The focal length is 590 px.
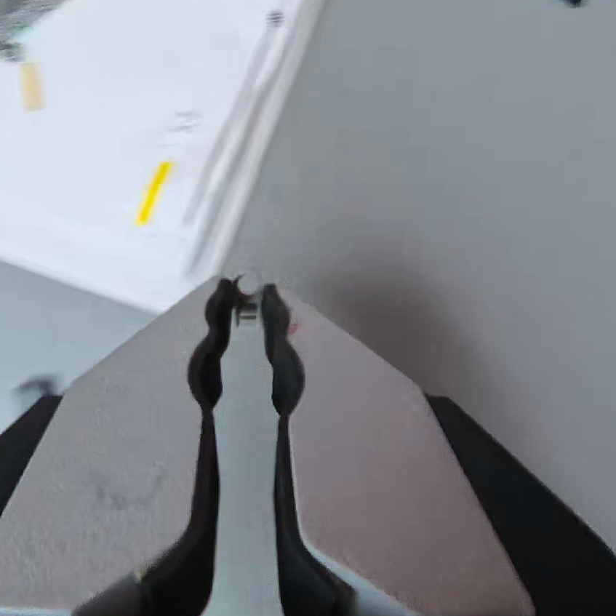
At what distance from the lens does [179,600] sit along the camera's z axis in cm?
6.9

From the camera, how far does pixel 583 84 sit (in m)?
0.238

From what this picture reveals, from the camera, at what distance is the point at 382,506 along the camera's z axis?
0.077 m

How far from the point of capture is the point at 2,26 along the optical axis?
0.190 metres

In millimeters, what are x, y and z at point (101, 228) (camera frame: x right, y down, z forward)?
(-69, -26, 189)

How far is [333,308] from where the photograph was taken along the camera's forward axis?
0.209 m

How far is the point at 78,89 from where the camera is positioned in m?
0.193

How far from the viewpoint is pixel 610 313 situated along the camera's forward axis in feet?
0.760

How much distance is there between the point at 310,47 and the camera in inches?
8.50

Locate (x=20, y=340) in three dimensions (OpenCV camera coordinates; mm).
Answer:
(-95, 11, 183)

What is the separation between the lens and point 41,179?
18.8cm
